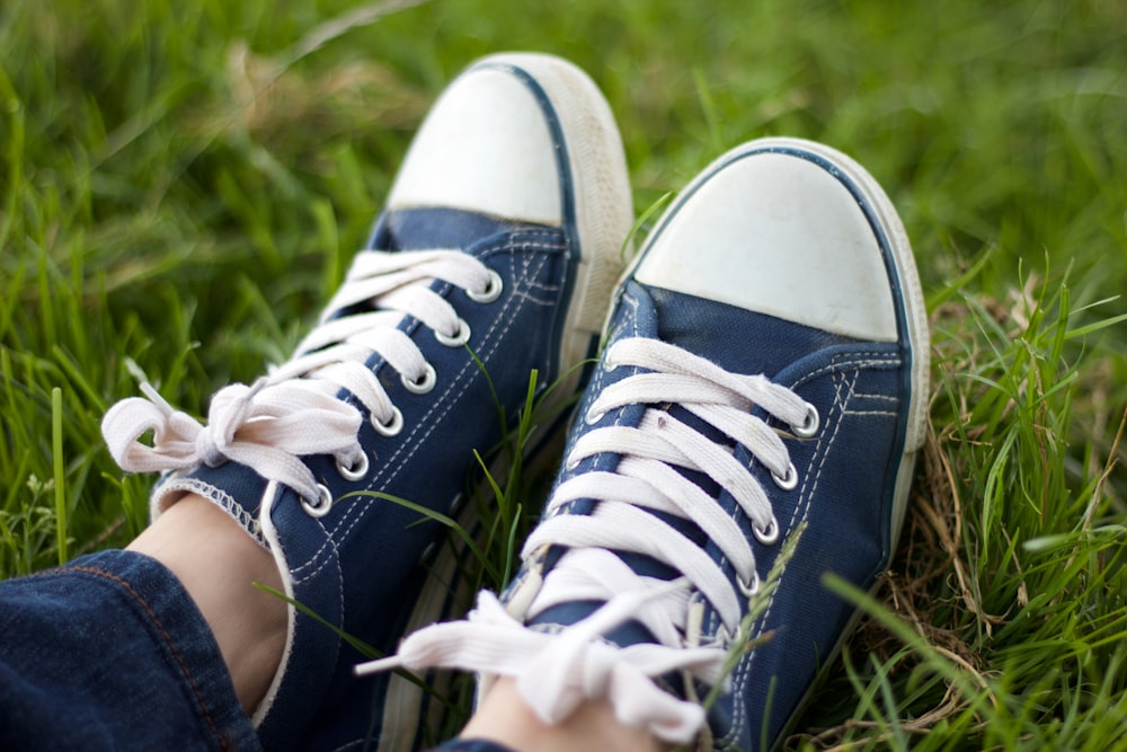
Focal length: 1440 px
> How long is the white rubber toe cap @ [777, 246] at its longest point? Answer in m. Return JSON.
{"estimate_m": 0.078}
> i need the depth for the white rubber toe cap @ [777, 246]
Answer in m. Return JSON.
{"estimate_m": 0.484}
